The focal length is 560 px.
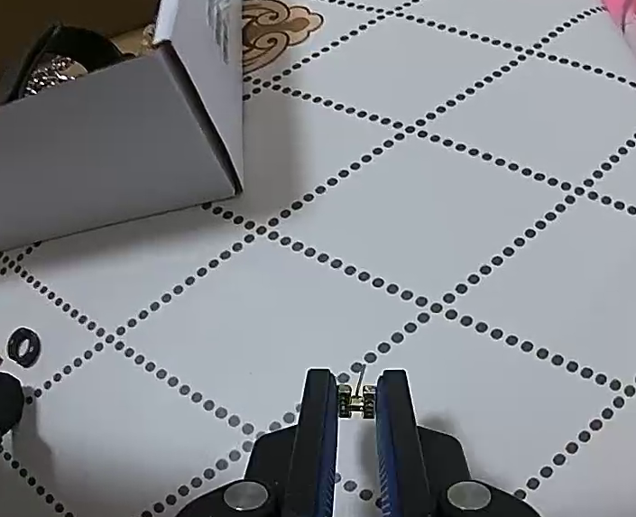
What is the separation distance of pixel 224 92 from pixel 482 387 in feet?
0.417

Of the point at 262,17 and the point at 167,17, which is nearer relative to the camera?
the point at 167,17

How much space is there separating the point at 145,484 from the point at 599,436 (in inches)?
5.26

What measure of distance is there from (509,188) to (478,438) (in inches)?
3.25

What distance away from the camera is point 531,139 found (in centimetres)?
18.3

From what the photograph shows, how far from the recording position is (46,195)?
17.9cm

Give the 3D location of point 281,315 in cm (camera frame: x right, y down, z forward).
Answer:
(-1.2, 1.8, 17.2)

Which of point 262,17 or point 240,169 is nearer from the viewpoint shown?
point 240,169

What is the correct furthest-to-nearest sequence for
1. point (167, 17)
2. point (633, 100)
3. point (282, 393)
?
point (633, 100), point (282, 393), point (167, 17)

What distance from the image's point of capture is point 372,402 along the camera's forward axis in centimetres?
13.0

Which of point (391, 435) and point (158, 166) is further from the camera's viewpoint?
point (158, 166)

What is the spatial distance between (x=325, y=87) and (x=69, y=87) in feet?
0.344

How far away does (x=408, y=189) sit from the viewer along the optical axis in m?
0.184

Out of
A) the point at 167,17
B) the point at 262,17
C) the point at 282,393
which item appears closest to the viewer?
the point at 167,17

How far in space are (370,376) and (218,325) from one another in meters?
0.051

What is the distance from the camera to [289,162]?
0.198 meters

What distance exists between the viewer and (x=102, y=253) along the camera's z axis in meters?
0.195

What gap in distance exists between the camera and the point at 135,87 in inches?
5.62

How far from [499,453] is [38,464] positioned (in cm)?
14.7

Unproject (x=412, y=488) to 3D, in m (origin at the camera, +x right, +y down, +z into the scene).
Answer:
(0.015, 0.037, 0.083)

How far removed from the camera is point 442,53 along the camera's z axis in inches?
8.24

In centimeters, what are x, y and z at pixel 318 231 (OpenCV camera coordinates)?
(0.0, -0.9, 18.3)

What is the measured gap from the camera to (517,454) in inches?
5.48
